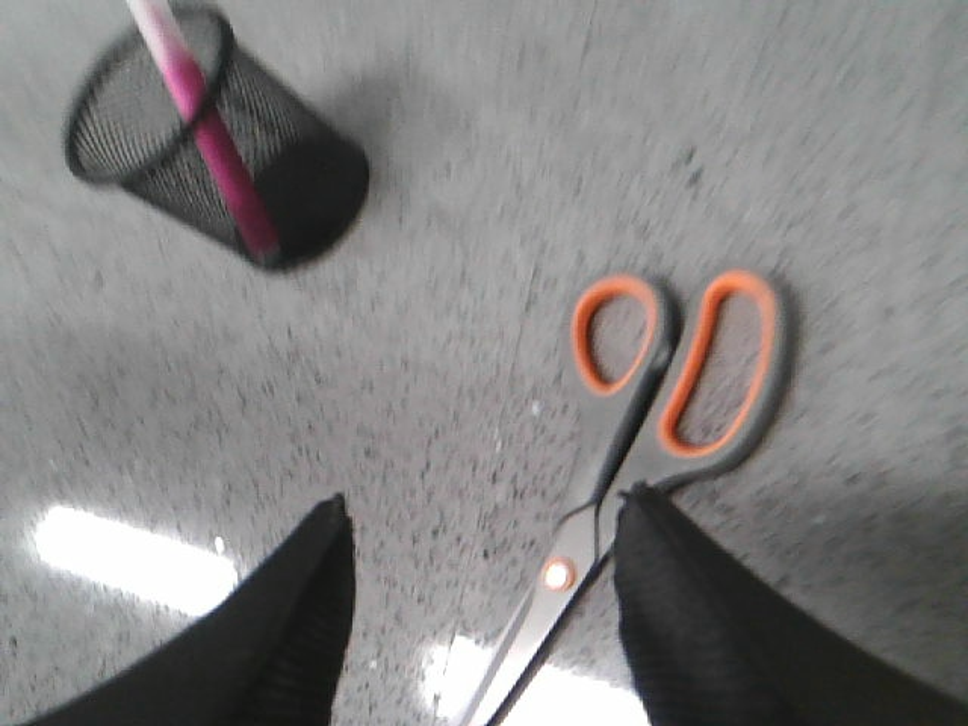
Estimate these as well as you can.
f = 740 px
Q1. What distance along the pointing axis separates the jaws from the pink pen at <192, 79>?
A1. 8.3 inches

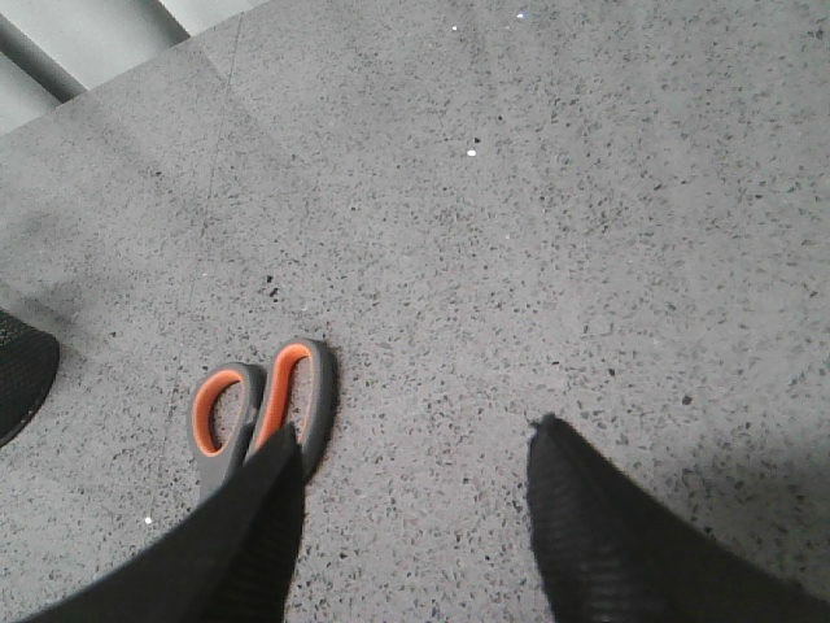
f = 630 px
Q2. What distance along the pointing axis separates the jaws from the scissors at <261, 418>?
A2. 6.0 inches

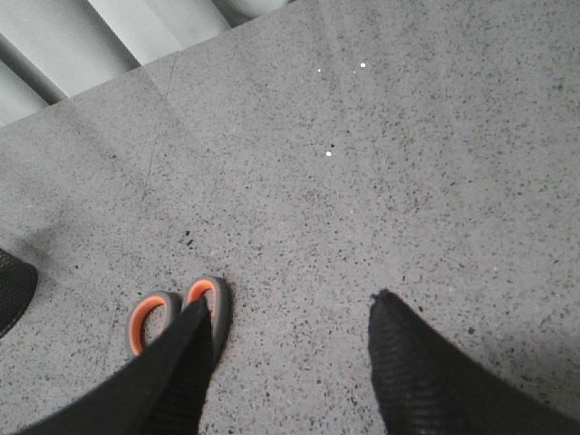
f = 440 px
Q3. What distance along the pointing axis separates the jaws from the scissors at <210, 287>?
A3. 6.6 inches

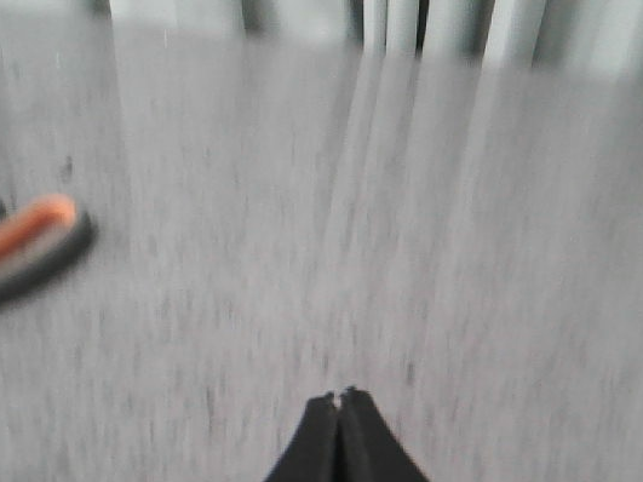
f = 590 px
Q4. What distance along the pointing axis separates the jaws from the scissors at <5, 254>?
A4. 5.5 inches

